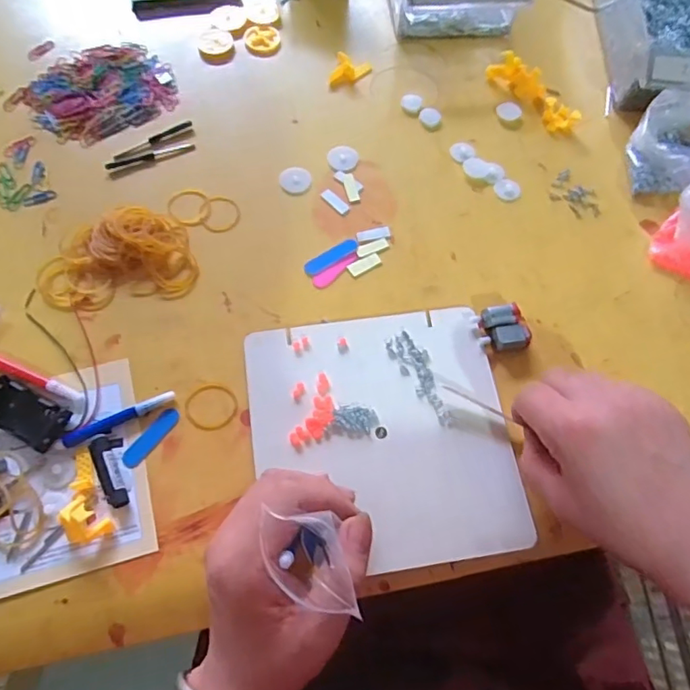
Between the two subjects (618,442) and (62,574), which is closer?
(618,442)

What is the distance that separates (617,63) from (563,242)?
215mm

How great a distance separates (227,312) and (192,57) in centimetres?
28.3

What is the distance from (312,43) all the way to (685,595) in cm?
55.2

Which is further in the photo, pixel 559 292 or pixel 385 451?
pixel 559 292

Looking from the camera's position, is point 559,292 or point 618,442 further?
point 559,292

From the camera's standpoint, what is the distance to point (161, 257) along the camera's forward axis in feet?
1.405

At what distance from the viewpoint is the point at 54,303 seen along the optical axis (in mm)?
412

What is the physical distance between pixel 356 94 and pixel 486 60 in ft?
0.463

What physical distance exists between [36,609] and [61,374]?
15.3 centimetres

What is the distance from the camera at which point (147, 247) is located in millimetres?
427

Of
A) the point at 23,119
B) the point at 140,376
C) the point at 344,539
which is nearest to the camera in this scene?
the point at 344,539

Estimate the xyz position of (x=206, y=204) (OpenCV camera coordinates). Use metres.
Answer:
(-0.117, -0.119, 0.455)

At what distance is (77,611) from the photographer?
331 millimetres

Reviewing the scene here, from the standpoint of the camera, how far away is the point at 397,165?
0.479 m

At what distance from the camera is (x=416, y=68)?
53.2cm

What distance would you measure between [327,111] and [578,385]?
341 mm

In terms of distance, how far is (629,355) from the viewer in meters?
0.418

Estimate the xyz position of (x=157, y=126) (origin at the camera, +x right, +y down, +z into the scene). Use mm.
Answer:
(-170, -199, 489)

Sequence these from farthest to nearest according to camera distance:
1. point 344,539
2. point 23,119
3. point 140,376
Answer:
point 23,119
point 140,376
point 344,539

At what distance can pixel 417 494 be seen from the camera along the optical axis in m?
0.369

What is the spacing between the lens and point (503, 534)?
35.6cm

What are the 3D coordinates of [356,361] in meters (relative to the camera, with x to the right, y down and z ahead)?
(0.008, 0.012, 0.399)
